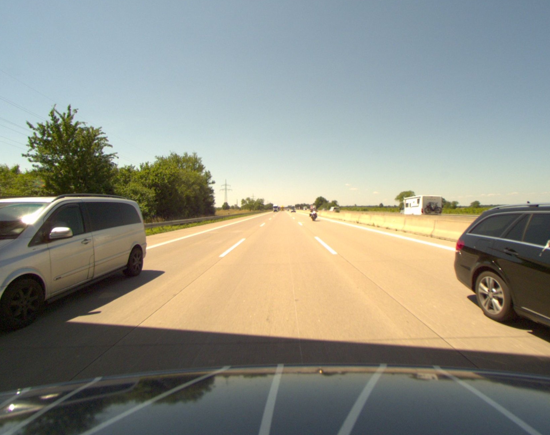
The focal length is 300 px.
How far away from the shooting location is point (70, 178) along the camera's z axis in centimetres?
2654

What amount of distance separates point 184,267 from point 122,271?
233 cm

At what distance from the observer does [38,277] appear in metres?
4.52

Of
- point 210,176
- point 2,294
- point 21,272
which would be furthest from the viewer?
point 210,176

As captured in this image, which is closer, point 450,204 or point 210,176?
point 450,204

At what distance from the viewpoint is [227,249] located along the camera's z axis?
1269 cm

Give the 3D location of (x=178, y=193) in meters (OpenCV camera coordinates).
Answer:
(-12.03, -2.94, 38.10)

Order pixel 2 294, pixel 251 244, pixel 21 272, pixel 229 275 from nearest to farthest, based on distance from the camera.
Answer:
1. pixel 2 294
2. pixel 21 272
3. pixel 229 275
4. pixel 251 244

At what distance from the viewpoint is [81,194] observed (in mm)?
28188

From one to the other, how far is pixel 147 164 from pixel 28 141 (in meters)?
10.8

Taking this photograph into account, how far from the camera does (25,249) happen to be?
4474 millimetres

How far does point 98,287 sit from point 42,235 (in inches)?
63.3

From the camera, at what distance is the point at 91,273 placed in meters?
5.72

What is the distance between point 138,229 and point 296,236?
10789mm

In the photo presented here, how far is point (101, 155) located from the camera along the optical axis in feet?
95.1

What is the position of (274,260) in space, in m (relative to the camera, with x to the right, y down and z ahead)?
(-0.01, 1.37, 9.90)

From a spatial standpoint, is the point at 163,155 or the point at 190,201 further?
the point at 163,155

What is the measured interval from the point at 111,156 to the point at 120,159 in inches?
180

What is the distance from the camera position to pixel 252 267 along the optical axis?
28.7 ft

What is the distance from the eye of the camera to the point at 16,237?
19.5 ft

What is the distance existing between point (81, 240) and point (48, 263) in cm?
89

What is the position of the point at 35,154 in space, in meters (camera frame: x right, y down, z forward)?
(-21.44, -5.64, 27.53)

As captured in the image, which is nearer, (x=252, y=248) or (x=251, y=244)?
(x=252, y=248)
